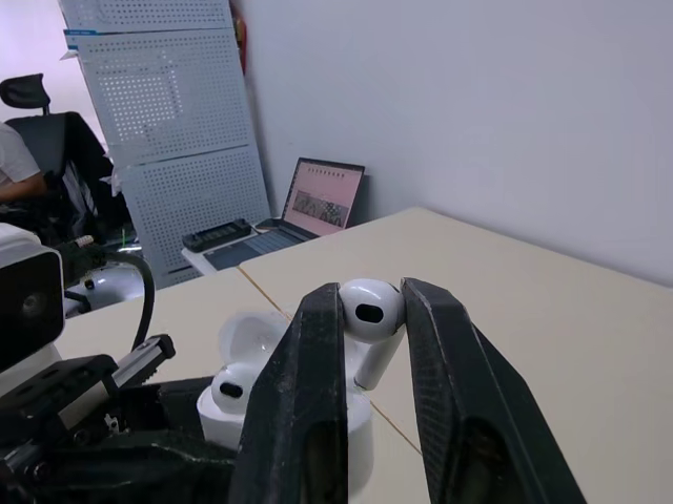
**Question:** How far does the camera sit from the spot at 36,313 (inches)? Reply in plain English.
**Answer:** Along the camera's viewing axis, the spot at 36,313 is 5.5 inches out.

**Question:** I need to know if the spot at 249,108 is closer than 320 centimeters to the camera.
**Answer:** Yep

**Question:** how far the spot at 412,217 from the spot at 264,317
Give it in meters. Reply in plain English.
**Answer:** A straight line from the spot at 412,217 to the spot at 264,317 would be 0.701 meters long.

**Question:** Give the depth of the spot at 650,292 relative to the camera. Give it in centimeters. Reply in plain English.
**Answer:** From the lens, the spot at 650,292 is about 50.5 centimeters away.

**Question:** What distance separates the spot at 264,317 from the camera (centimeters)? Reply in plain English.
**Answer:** In this image, the depth of the spot at 264,317 is roughly 12.7 centimeters.

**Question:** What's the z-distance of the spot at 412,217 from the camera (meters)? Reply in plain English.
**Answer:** The spot at 412,217 is at a depth of 0.802 meters.

